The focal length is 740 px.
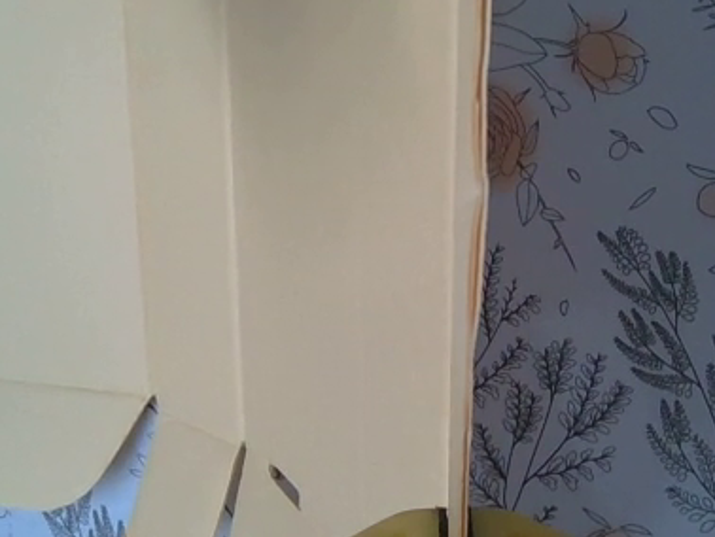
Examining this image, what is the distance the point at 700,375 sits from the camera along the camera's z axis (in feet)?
0.62

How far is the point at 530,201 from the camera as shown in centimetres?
19.8

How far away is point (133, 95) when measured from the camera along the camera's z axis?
202 millimetres

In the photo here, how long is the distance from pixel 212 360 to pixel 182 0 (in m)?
0.09

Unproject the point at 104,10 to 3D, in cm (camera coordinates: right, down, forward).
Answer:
(-6.7, -6.9, 20.6)

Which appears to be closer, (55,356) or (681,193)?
(681,193)

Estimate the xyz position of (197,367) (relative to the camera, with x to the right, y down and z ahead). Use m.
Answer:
(-0.041, 0.026, 0.199)

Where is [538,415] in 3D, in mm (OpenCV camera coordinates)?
(51, 41, 202)

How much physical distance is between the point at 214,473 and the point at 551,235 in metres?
0.11

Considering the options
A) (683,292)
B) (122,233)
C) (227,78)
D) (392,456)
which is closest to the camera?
(392,456)

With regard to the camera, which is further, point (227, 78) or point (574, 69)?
point (574, 69)

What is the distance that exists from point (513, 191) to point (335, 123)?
81 millimetres

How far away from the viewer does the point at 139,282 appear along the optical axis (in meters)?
0.21

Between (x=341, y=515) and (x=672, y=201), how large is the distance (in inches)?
4.66

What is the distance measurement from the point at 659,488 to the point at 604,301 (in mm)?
54

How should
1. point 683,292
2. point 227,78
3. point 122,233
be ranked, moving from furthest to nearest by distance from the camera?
point 122,233
point 683,292
point 227,78

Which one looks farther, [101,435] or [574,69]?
[101,435]

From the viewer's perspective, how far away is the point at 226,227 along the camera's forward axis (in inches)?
6.90

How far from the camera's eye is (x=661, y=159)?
0.617ft

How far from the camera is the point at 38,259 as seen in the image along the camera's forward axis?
0.23 metres

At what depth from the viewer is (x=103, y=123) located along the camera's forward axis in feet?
0.69

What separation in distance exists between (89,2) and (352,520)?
0.509 feet

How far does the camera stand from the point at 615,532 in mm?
199
